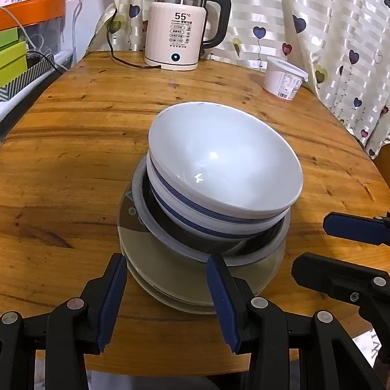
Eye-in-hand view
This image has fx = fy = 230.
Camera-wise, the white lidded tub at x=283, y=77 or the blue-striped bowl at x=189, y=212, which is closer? blue-striped bowl
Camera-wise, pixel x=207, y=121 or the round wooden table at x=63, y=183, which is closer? pixel x=207, y=121
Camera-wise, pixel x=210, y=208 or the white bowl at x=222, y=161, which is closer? pixel x=210, y=208
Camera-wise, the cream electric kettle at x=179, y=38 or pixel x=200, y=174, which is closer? pixel x=200, y=174
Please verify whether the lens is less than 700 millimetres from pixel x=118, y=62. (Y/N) Y
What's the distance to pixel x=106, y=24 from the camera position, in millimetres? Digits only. 469
